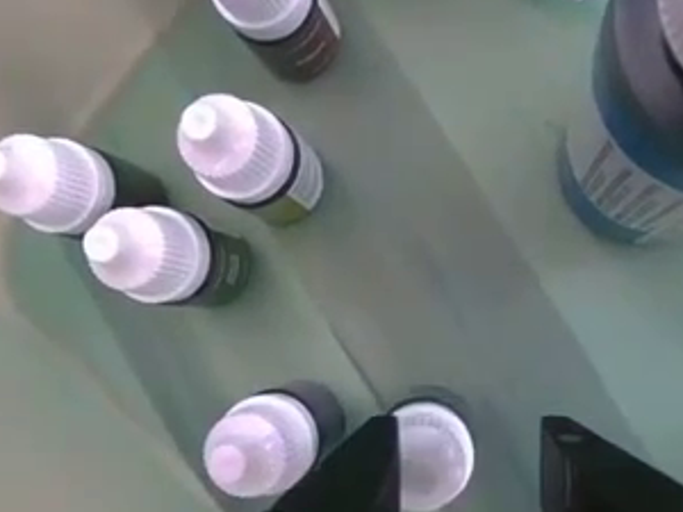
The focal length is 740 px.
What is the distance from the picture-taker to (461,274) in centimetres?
15.8

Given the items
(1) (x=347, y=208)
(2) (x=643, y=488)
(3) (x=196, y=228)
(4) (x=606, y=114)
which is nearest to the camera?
(2) (x=643, y=488)

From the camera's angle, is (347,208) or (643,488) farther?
(347,208)

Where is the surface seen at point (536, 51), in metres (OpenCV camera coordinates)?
(0.042, -0.043, 0.159)

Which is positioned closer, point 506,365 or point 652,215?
point 652,215

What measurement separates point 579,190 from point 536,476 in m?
0.06

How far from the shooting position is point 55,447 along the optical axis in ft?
0.57

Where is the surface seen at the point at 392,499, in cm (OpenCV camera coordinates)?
(0.6, 2.9, 8.5)

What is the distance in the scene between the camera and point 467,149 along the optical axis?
0.525 feet

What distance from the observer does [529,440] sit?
0.15 meters

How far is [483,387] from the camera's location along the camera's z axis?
0.506 ft

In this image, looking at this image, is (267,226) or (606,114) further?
(267,226)

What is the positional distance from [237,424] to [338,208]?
57 millimetres

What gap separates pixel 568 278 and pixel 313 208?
5.6 cm

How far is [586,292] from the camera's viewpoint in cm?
15.2

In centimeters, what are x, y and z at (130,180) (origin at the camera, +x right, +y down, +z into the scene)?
(-4.5, -1.6, 16.8)

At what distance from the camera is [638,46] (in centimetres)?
8.0

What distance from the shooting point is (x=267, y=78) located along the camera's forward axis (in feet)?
0.56

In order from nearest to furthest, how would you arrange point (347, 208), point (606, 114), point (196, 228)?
point (606, 114), point (196, 228), point (347, 208)

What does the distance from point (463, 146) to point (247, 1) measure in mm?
54

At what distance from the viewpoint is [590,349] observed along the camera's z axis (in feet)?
0.49
